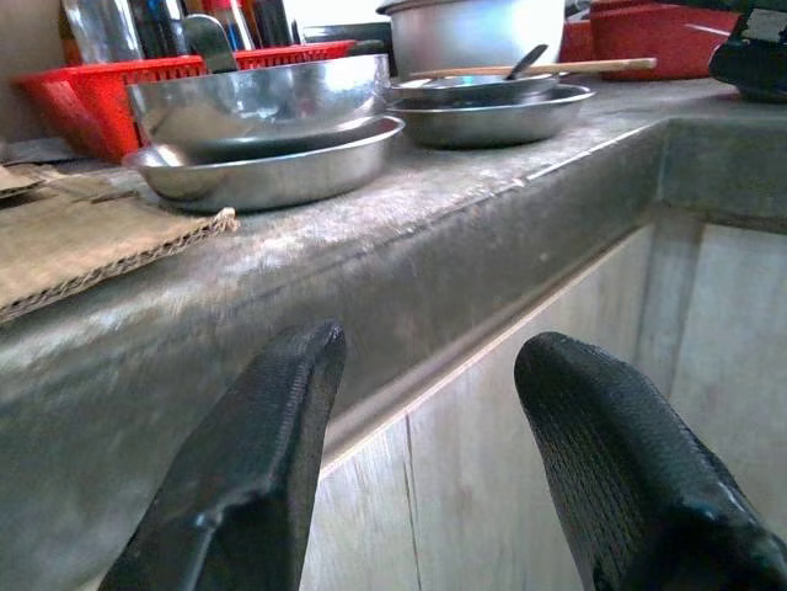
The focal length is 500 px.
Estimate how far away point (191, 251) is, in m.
0.208
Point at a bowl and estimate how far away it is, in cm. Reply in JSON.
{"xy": [279, 104], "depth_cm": 24.6}
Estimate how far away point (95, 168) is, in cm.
43.4
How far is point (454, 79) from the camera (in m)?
0.418
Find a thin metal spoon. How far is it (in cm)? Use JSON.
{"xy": [529, 56], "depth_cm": 38.2}
